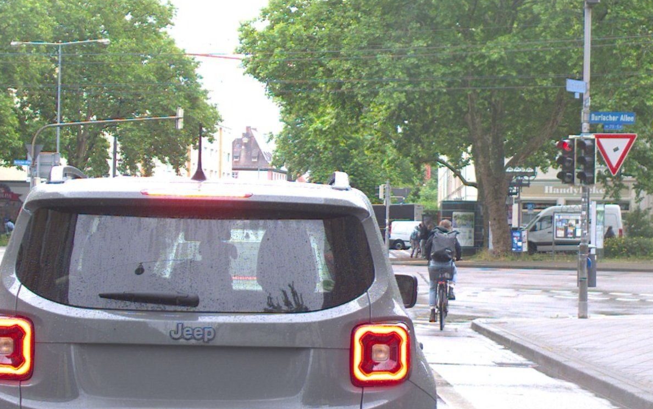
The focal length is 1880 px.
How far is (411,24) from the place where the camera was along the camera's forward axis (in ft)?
250

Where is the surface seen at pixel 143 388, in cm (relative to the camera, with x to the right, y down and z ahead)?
(-63, 62, 644)

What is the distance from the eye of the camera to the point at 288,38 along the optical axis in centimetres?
7756

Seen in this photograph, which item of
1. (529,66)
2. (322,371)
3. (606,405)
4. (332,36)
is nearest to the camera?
(322,371)

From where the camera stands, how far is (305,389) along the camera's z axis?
638 cm

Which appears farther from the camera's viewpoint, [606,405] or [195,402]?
[606,405]

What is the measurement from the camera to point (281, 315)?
6478 millimetres

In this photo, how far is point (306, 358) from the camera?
6.48 m

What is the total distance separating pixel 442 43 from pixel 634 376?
2164 inches

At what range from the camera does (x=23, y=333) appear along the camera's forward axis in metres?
6.54

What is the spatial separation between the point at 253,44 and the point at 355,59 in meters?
6.10

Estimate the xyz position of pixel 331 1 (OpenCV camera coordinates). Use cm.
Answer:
(19, -838, 7870)

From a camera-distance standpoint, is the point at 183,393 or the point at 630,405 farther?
the point at 630,405

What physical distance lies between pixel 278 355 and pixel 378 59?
68291 mm

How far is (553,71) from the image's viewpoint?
7359cm

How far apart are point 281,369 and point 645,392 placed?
34.6 feet

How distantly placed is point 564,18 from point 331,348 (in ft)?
218

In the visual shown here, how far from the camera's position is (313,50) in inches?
3020

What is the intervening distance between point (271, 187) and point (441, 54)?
67.0m

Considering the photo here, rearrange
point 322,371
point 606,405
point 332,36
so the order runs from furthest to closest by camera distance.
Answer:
point 332,36
point 606,405
point 322,371

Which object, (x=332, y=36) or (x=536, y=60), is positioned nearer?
(x=536, y=60)

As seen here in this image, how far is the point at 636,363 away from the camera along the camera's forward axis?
20.0 m

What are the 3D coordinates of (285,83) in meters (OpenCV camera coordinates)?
(-1.70, -4.91, 77.18)
